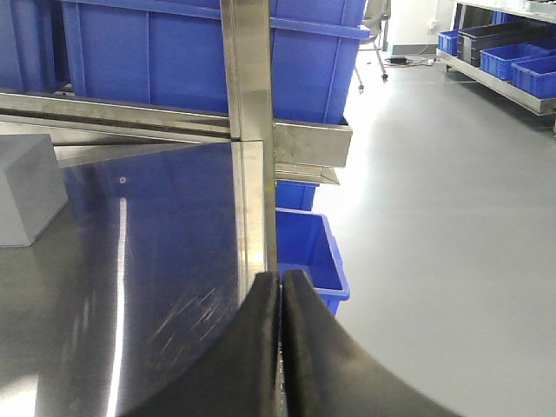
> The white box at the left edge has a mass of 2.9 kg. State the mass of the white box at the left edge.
2.9 kg
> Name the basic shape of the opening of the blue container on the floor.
Rectangular
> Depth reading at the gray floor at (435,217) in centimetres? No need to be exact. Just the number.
189
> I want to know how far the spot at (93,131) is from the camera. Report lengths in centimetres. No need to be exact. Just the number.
64
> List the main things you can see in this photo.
Blue bins, shelves, a white box, a dark shiny surface, a gray floor, gripper parts
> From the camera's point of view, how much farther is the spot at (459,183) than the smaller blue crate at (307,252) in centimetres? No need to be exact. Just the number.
92
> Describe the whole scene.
A gripper's dark parts reach up from the bottom edge in an indoor space with a smooth gray floor. A dark, glossy surface fills the left side, with a whitish box at its edge. Blue bins sit on shelving at the back and at the upper right, and another blue container is on the floor.
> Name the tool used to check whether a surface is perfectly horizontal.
A spirit level
